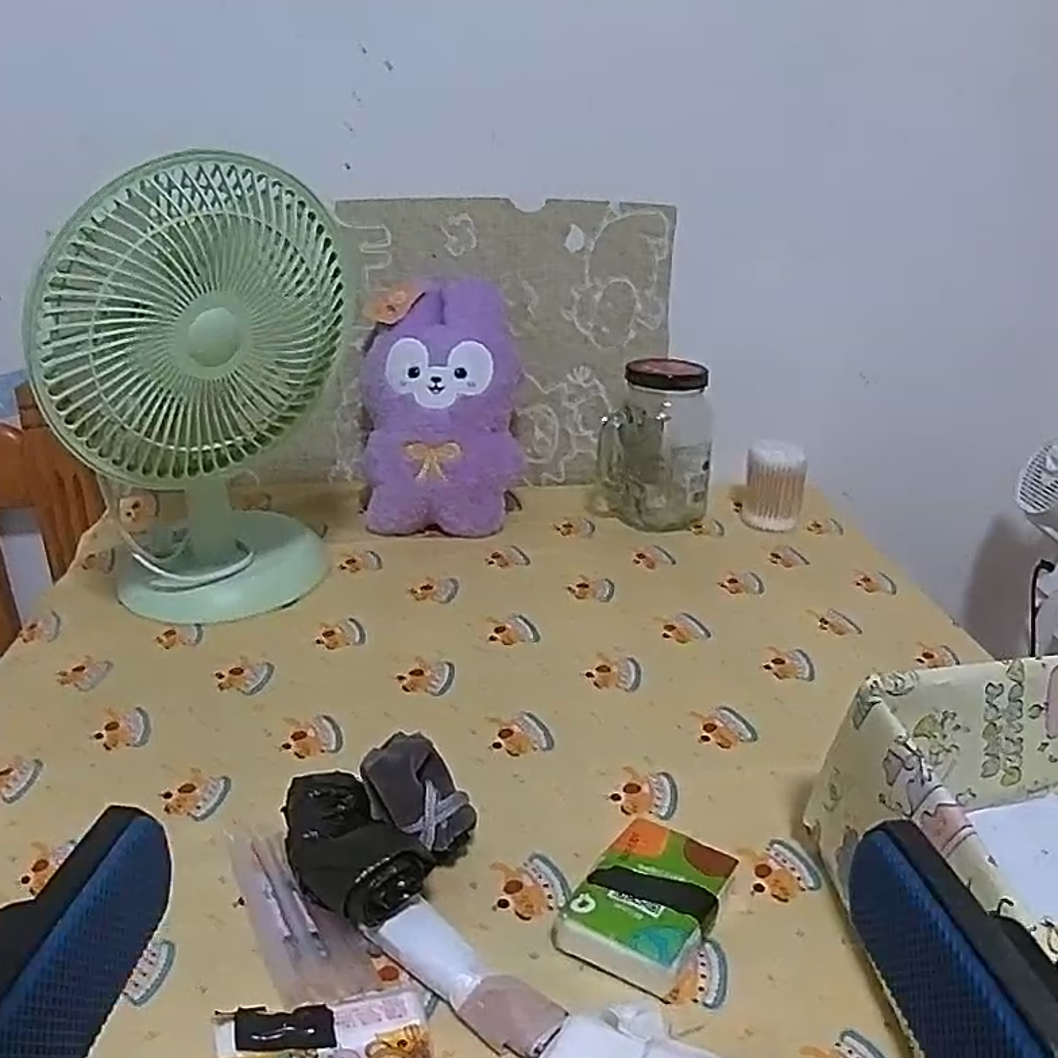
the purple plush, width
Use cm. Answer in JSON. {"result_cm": 12.6}
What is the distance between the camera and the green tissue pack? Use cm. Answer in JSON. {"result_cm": 31.8}
